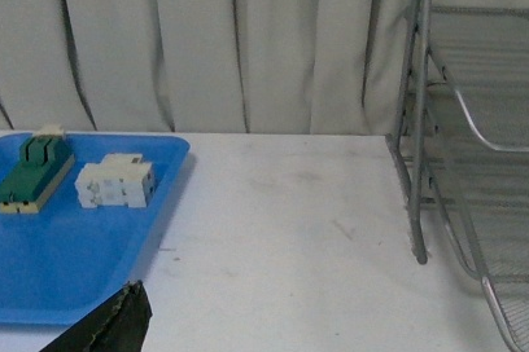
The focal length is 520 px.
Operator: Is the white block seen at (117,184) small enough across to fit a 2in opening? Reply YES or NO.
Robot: NO
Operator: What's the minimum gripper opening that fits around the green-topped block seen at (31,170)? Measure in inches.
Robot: around 2.1in
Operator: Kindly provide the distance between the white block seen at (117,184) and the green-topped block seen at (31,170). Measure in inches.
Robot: around 4.3in
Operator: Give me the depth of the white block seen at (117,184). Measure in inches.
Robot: around 21.9in
